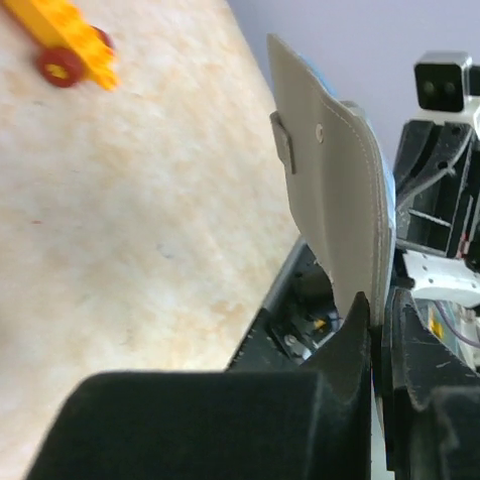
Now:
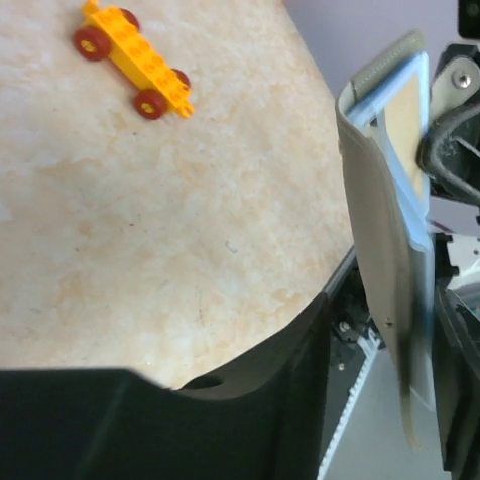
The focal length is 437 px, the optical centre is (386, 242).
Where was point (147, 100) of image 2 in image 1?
[57, 61]
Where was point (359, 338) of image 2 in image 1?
[304, 350]
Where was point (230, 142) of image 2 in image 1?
[159, 125]
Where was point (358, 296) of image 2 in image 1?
[303, 305]
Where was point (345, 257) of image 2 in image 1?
[285, 262]
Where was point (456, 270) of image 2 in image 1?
[412, 282]
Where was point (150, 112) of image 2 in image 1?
[61, 77]
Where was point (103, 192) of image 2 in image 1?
out of view
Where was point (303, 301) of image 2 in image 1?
[245, 313]
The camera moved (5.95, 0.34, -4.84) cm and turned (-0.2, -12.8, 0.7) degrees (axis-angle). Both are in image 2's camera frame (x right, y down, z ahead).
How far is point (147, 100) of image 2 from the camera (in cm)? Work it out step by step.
Same point in image 1: (57, 61)
Lens distortion: too large to triangulate
Depth by eye: about 40.0 cm
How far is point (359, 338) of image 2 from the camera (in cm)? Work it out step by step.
Same point in image 1: (304, 350)
Lens distortion: small
With the camera's turn undone = (304, 350) rotated by (0.2, 12.8, -0.7) degrees = (404, 347)
Disparity in x = 404 - 359 = 45 px
Pixels from centre = 404 - 386 = 18 px
Depth = (focal length * move right - pixels from centre * move ahead) / disparity = (437 * 5.95 - 18 * (-4.84)) / 45 = (2600.15 - (-87.12)) / 45 = 2687.27 / 45 = 59.7 cm
